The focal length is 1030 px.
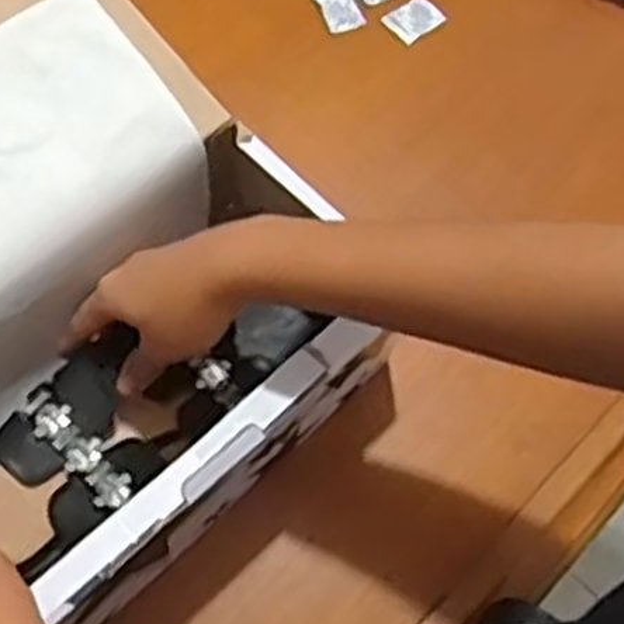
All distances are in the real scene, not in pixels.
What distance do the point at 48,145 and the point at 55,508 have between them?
7.67 inches

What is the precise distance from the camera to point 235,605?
0.578 meters

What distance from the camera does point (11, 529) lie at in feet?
1.812

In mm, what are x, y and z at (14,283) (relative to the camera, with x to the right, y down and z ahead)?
(-157, -15, 535)

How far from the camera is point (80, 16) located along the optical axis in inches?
22.79

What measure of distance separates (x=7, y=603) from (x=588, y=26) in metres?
0.587

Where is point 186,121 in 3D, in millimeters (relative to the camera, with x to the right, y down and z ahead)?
(-72, -109, 582)

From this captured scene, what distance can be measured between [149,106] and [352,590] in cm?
29.1

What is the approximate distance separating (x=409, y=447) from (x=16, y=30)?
1.102 ft

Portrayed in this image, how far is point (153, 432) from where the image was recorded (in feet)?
1.895

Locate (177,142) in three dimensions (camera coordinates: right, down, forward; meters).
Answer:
(-0.076, -0.096, 0.575)

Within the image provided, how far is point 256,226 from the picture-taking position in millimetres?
488

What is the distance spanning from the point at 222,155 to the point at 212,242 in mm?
123

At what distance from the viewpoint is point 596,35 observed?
78.6cm

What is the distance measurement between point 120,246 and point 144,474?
0.123 meters

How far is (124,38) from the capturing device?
1.909 feet

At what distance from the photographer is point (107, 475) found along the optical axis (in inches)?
21.89

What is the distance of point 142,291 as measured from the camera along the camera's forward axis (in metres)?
0.505
